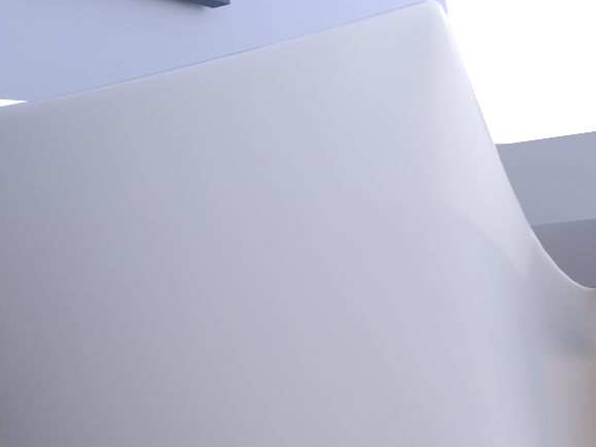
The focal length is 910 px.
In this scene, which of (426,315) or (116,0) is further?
(116,0)

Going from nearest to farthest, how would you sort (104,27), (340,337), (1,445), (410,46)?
(410,46), (340,337), (1,445), (104,27)

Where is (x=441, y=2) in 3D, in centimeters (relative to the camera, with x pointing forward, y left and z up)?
(381, -61, 94)

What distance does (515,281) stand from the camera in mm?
548

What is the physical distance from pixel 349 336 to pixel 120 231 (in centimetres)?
15

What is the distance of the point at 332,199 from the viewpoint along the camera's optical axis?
0.51m

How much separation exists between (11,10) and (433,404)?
134 cm

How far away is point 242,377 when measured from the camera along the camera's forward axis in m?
0.54

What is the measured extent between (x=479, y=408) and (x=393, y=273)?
10 cm

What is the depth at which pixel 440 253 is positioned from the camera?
0.51 metres

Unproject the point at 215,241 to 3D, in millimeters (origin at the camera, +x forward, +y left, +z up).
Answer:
(521, 46, -10)

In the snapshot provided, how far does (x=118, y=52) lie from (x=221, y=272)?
4.73 feet

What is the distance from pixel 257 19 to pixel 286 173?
197 cm

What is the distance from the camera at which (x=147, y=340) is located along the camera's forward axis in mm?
551

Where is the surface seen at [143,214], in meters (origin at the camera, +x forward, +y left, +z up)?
(0.53, 0.09, 0.01)

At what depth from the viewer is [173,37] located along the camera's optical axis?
2.06 metres

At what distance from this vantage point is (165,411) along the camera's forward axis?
56 cm

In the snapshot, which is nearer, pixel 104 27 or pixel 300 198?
pixel 300 198

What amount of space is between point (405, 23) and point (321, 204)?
11 cm

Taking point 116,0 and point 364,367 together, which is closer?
point 364,367

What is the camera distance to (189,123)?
1.67 feet

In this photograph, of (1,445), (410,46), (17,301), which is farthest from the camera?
(1,445)

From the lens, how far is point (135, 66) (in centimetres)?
192
